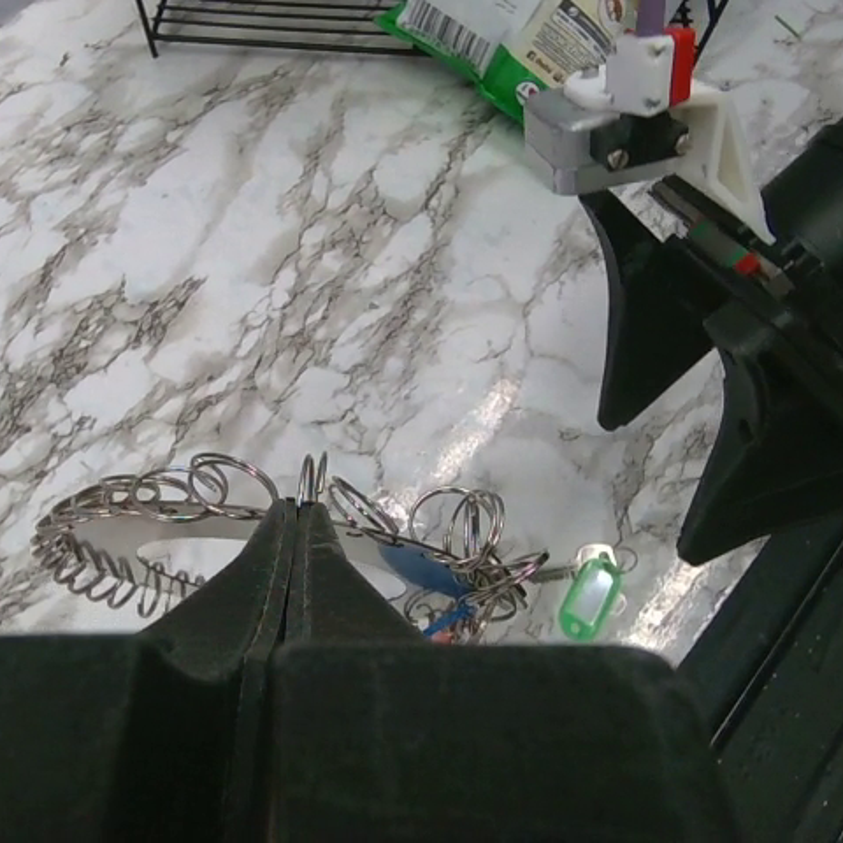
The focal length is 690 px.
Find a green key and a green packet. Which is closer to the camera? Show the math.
Green key: at (592, 596), depth ≈ 38.4 cm
Green packet: at (506, 83), depth ≈ 48.3 cm
Depths: 38.4 < 48.3
Answer: green key
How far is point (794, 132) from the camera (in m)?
0.510
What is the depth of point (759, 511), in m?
0.252
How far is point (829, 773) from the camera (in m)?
0.347
